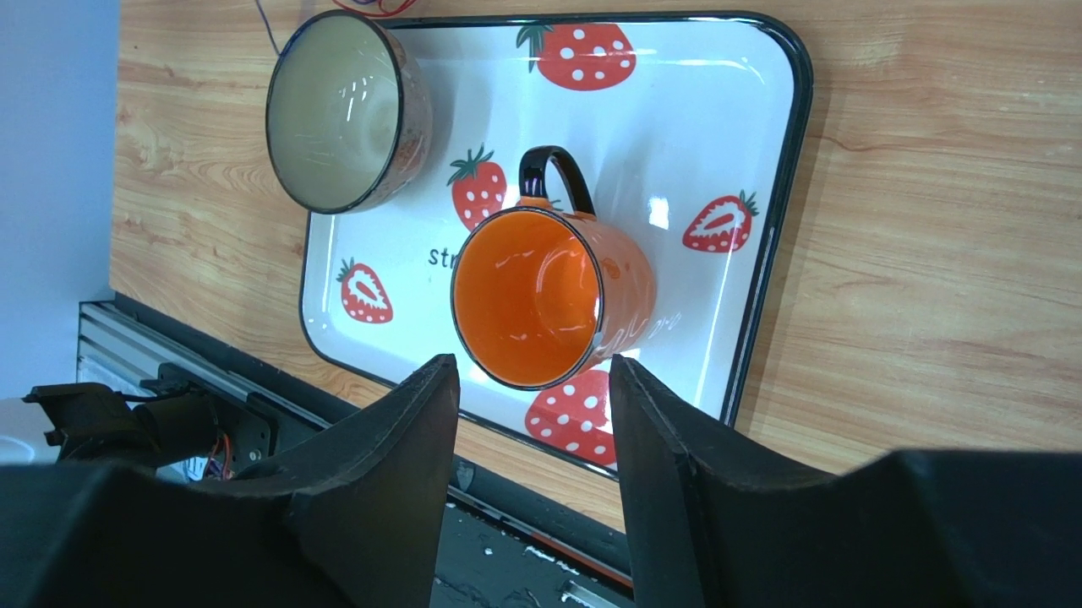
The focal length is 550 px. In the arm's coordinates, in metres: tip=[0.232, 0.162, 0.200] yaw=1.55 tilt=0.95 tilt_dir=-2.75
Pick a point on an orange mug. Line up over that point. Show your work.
Orange mug: pixel (554, 292)
Going straight down, the gripper lands at: (693, 320)
Gap right in the image ≈ -0.084 m
Gap up in the image ≈ 0.016 m
Image right, in the arm's axes = (cos(yaw), sin(yaw)) = (cos(1.55), sin(1.55)) = (0.021, 1.000)
Image up, in the arm's axes = (-sin(yaw), cos(yaw)) = (-1.000, 0.021)
Move = gap right · image right + gap up · image up = -0.084 · (0.021, 1.000) + 0.016 · (-1.000, 0.021) = (-0.018, -0.084) m
Goal = tip + move = (0.232, 0.162) + (-0.018, -0.084) = (0.214, 0.078) m
Distance to move = √((-0.018)² + (-0.084)²) = 0.086 m
Already lined up (within 0.02 m)? 0.086 ≥ 0.02, so no
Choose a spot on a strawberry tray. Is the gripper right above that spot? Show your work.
Strawberry tray: pixel (666, 94)
Going straight down, the gripper lands at: (693, 320)
Gap right in the image ≈ -0.015 m
Gap up in the image ≈ 0.129 m
Image right, in the arm's axes = (cos(yaw), sin(yaw)) = (cos(1.55), sin(1.55)) = (0.021, 1.000)
Image up, in the arm's axes = (-sin(yaw), cos(yaw)) = (-1.000, 0.021)
Move = gap right · image right + gap up · image up = -0.015 · (0.021, 1.000) + 0.129 · (-1.000, 0.021) = (-0.129, -0.012) m
Goal = tip + move = (0.232, 0.162) + (-0.129, -0.012) = (0.103, 0.150) m
Distance to move = √((-0.129)² + (-0.012)²) = 0.130 m
Lined up (within 0.02 m)? 0.130 ≥ 0.02, so no
